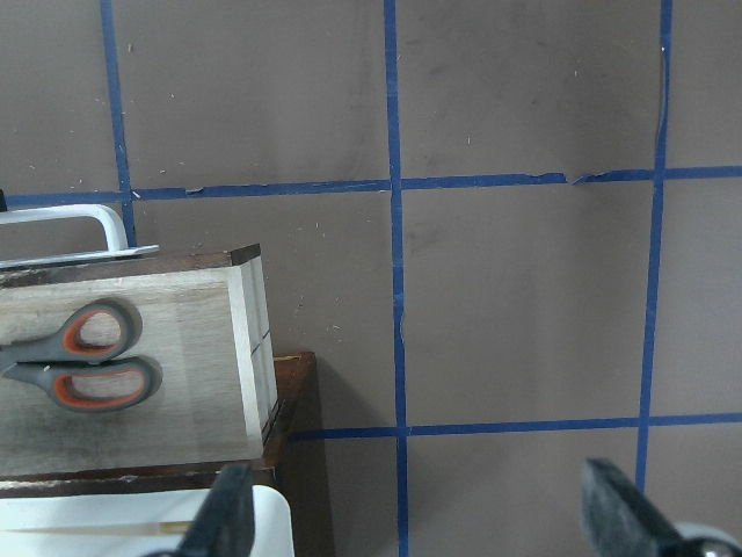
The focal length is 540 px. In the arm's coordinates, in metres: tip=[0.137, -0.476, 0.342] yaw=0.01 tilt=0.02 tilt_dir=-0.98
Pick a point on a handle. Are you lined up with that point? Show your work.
Handle: at (78, 388)
Spot straight below the gripper: (386, 299)
Error right in the picture ≈ -0.210 m
Error up in the picture ≈ -0.034 m
Picture right, in the arm's axes = (cos(yaw), sin(yaw)) = (cos(0.01), sin(0.01)) = (1.000, 0.010)
Picture up, in the arm's axes = (-sin(yaw), cos(yaw)) = (-0.010, 1.000)
Move = error right × picture right + error up × picture up = -0.210 × (1.000, 0.010) + (-0.034) × (-0.010, 1.000) = (-0.210, -0.036) m
Target = tip + move = (0.137, -0.476) + (-0.210, -0.036) = (-0.073, -0.512) m
Distance to move = √((-0.210)² + (-0.036)²) = 0.213 m
Lined up (within 0.02 m)? 0.213 ≥ 0.02, so no
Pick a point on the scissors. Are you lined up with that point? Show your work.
Scissors: at (67, 364)
Spot straight below the gripper: (386, 299)
Error right in the picture ≈ -0.216 m
Error up in the picture ≈ -0.018 m
Picture right, in the arm's axes = (cos(yaw), sin(yaw)) = (cos(0.01), sin(0.01)) = (1.000, 0.010)
Picture up, in the arm's axes = (-sin(yaw), cos(yaw)) = (-0.010, 1.000)
Move = error right × picture right + error up × picture up = -0.216 × (1.000, 0.010) + (-0.018) × (-0.010, 1.000) = (-0.216, -0.020) m
Target = tip + move = (0.137, -0.476) + (-0.216, -0.020) = (-0.079, -0.496) m
Distance to move = √((-0.216)² + (-0.020)²) = 0.217 m
Lined up (within 0.02 m)? 0.217 ≥ 0.02, so no
